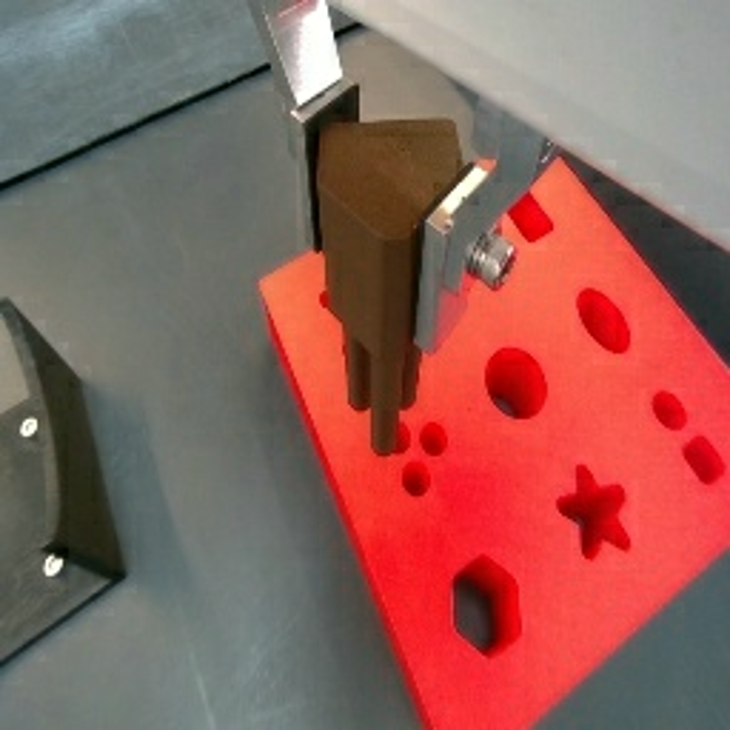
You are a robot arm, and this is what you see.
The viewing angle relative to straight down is 28°.
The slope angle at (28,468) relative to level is 2°.
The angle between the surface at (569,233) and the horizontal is 0°.
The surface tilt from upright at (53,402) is 0°.
